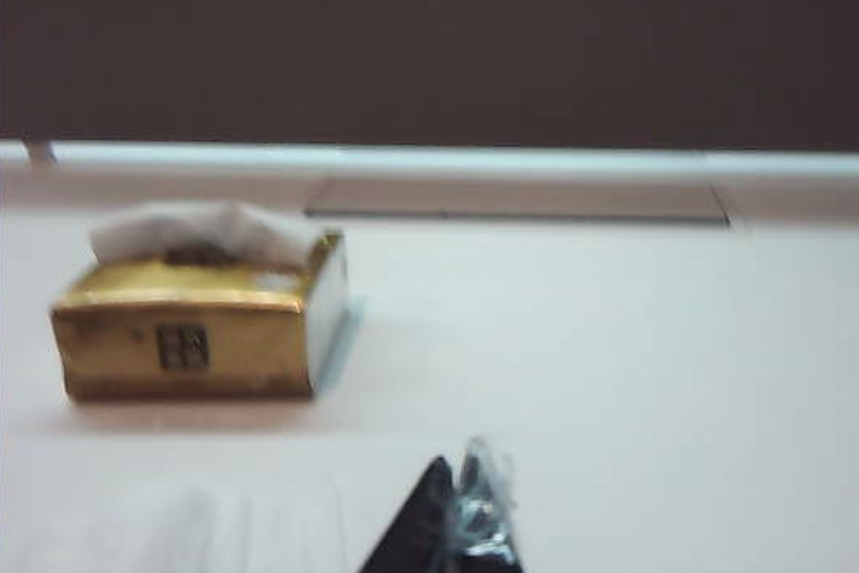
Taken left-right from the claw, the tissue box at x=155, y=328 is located 0.20 m left.
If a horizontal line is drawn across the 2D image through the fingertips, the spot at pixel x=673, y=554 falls below it.
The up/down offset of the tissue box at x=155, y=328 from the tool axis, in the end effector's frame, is 0.20 m down.
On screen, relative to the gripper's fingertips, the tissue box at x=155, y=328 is higher.
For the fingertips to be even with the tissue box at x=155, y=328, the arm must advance 0.24 m.
